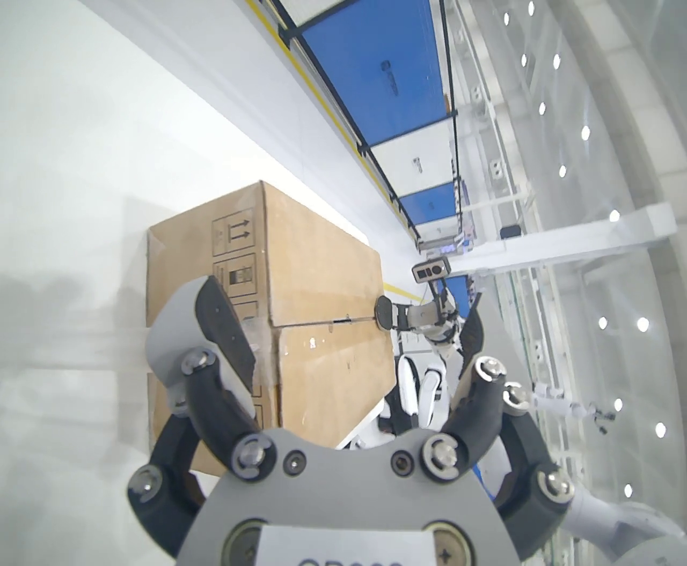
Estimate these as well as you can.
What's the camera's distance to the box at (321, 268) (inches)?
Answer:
about 10.9 in
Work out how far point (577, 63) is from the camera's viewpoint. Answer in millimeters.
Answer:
about 3733 mm
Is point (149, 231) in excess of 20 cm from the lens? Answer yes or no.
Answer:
yes
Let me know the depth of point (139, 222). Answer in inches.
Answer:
about 10.3 in
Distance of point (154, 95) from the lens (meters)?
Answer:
about 0.290 m
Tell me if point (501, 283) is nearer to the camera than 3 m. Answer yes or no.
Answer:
no
